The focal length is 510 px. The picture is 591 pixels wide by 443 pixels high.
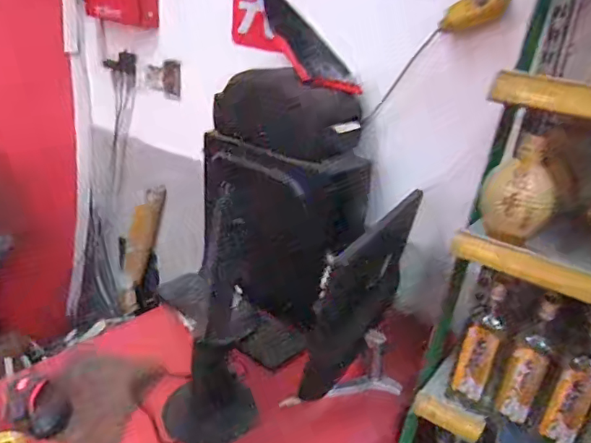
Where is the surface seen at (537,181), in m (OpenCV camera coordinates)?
(0.366, -0.060, 0.749)

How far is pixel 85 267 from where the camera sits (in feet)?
7.02

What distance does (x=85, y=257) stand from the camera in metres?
2.13

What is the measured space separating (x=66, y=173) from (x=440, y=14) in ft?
5.22

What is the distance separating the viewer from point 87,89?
6.112 feet

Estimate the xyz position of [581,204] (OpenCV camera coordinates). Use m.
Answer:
(0.444, -0.026, 0.763)

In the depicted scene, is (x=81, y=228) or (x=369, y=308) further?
(x=81, y=228)

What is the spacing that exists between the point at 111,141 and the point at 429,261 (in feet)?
4.11

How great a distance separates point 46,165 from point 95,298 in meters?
0.56

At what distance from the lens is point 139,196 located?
6.398 ft

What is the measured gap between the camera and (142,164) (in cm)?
190.7

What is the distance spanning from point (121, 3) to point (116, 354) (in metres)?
1.10

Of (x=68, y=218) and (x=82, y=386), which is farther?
(x=68, y=218)

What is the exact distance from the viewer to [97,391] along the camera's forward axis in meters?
0.99

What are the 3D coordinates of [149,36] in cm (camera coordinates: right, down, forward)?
(-45.3, -57.4, 162.3)

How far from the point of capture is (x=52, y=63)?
1881 millimetres

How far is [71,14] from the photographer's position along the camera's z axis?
177.5 centimetres

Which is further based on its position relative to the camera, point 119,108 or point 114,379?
point 119,108

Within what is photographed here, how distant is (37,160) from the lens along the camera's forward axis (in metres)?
2.01

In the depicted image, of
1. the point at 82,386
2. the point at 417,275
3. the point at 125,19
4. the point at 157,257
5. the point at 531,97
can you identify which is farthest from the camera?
the point at 157,257

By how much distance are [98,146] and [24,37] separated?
16.71 inches

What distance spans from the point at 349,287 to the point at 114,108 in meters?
1.17

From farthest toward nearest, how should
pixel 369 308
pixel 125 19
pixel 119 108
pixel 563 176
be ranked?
pixel 119 108
pixel 125 19
pixel 369 308
pixel 563 176
